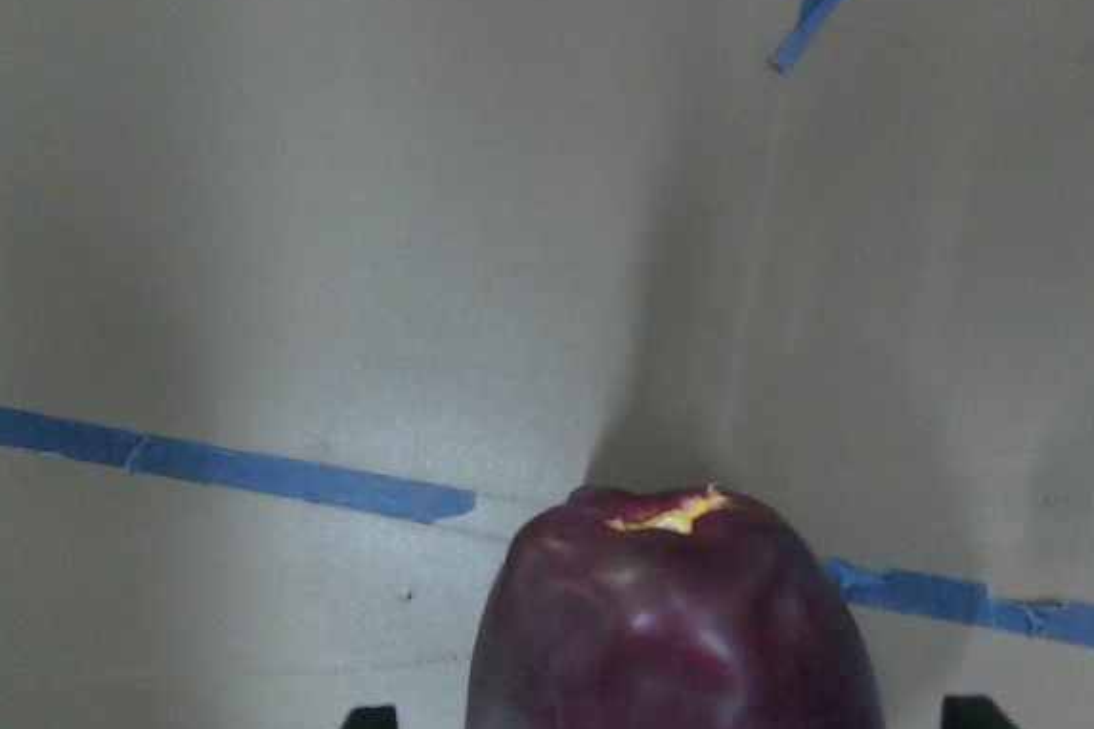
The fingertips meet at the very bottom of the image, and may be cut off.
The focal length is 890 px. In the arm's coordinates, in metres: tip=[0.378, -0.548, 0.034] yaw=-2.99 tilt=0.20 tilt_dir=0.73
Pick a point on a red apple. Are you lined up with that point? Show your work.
Red apple: at (674, 705)
Spot straight below the gripper: (664, 720)
Error right in the picture ~ 0.003 m
Error up in the picture ~ 0.016 m
Picture right, in the arm's axes = (cos(yaw), sin(yaw)) = (cos(-2.99), sin(-2.99)) = (-0.989, -0.151)
Picture up, in the arm's axes = (-sin(yaw), cos(yaw)) = (0.151, -0.989)
Move = error right * picture right + error up * picture up = 0.003 * (-0.989, -0.151) + 0.016 * (0.151, -0.989) = (-0.001, -0.016) m
Target = tip + move = (0.378, -0.548) + (-0.001, -0.016) = (0.377, -0.564) m
Distance to move = sqrt((-0.001)**2 + (-0.016)**2) = 0.016 m
Lined up (within 0.02 m)? 0.016 < 0.02, so yes
